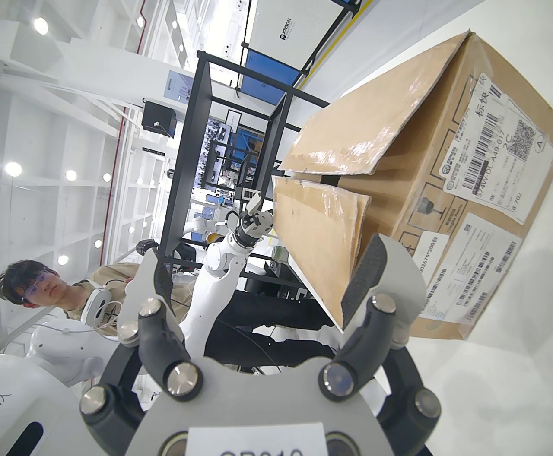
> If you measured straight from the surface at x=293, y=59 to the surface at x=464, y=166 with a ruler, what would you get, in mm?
3833 mm.
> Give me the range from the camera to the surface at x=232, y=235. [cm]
50 cm.
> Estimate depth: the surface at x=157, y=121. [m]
3.55 m.
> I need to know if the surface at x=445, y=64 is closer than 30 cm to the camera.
Yes.
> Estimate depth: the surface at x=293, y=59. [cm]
301 cm.
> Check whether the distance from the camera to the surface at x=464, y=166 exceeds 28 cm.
No.
